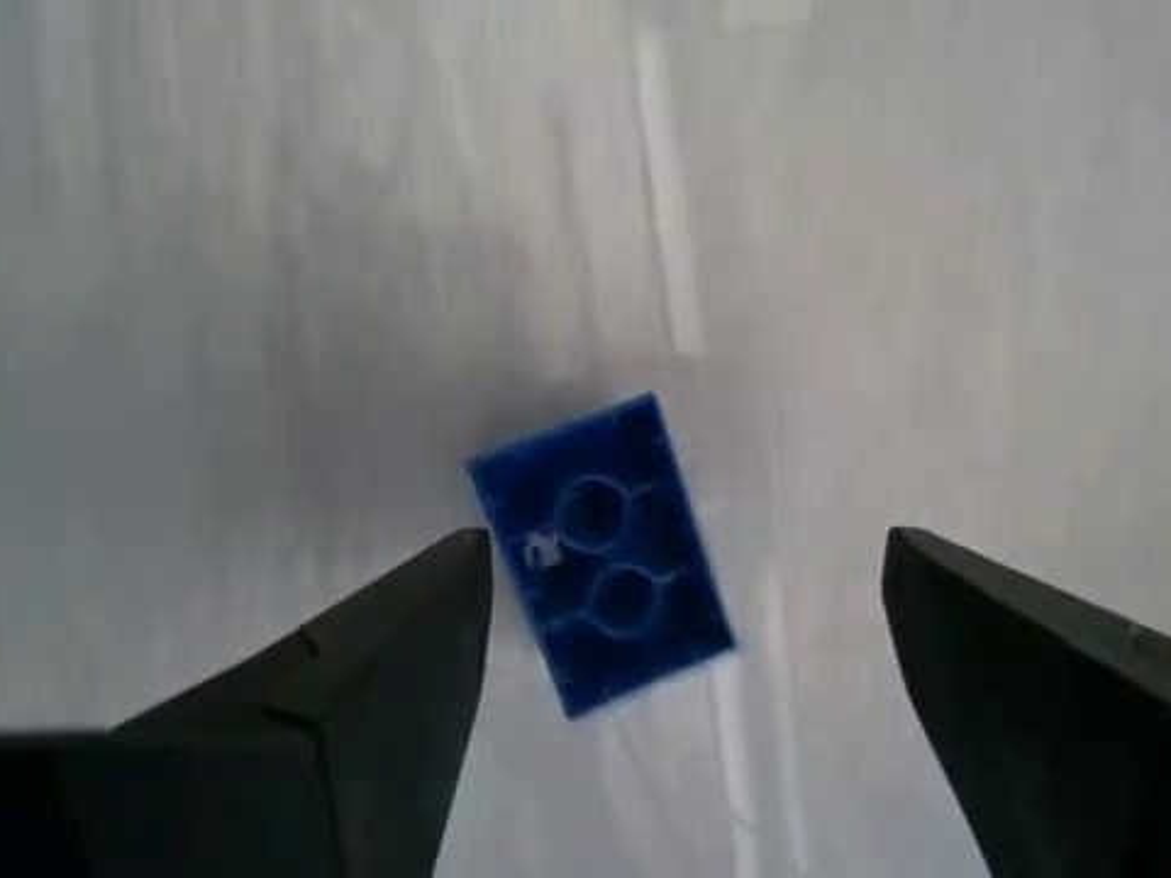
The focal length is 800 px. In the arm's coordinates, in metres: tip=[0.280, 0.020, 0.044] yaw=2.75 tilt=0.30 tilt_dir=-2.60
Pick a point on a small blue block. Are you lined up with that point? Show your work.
Small blue block: pixel (606, 554)
Where the gripper would land: (638, 524)
Error right in the image ≈ -0.005 m
Error up in the image ≈ -0.005 m
Image right, in the arm's axes = (cos(yaw), sin(yaw)) = (cos(2.75), sin(2.75)) = (-0.924, 0.382)
Image up, in the arm's axes = (-sin(yaw), cos(yaw)) = (-0.382, -0.924)
Move = error right × image right + error up × image up = -0.005 × (-0.924, 0.382) + (-0.005) × (-0.382, -0.924) = (0.007, 0.003) m
Goal = tip + move = (0.280, 0.020) + (0.007, 0.003) = (0.287, 0.023) m
Length of the move = √(0.007² + 0.003²) = 0.008 m
Lined up (within 0.02 m)? 0.008 < 0.02, so yes
